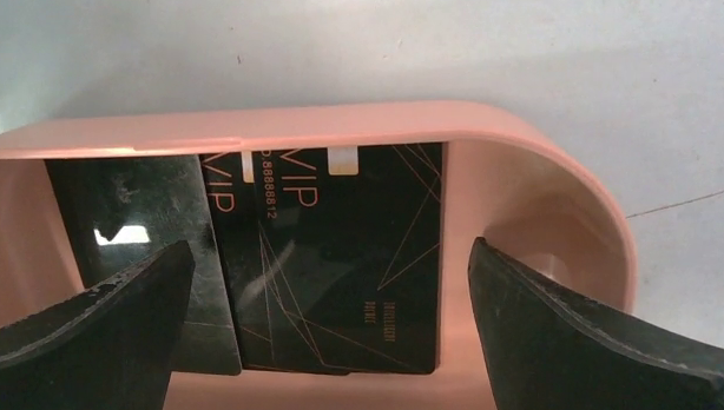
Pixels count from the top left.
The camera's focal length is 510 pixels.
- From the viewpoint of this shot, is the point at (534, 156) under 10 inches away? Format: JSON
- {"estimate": true}
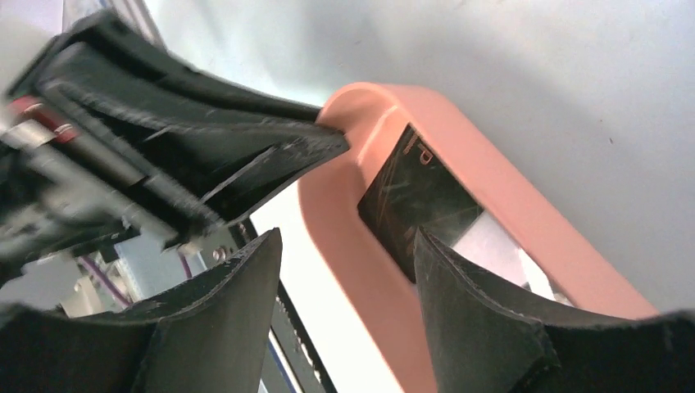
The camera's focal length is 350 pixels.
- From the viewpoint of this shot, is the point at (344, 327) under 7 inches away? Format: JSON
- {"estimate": false}
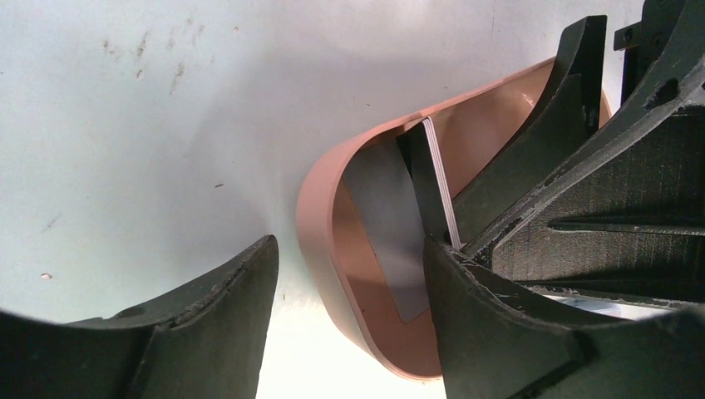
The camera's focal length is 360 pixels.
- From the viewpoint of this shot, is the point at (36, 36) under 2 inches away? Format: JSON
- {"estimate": false}
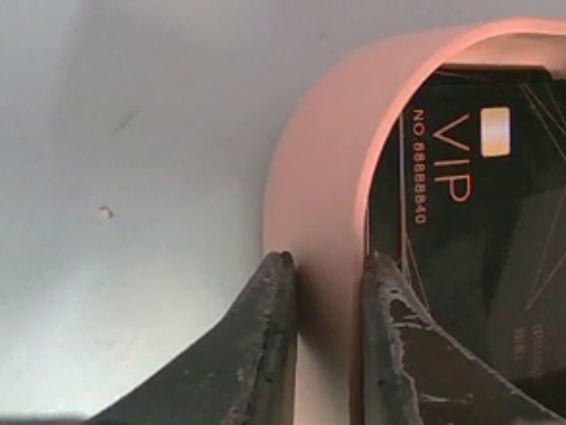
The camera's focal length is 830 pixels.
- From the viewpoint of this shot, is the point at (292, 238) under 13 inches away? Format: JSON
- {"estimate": true}
